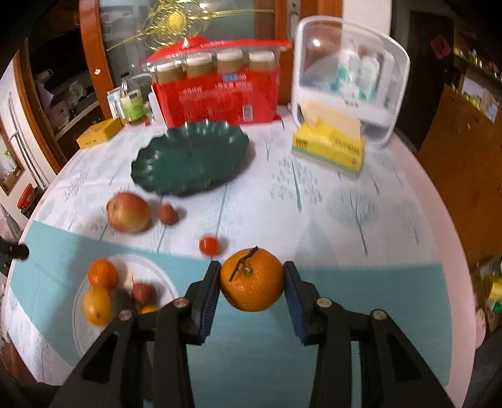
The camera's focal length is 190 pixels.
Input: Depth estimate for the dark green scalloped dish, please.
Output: 14.2 in
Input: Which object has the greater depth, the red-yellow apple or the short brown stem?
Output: the red-yellow apple
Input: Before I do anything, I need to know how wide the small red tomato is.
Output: 1.0 in
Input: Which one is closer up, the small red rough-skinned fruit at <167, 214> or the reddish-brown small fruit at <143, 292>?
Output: the reddish-brown small fruit
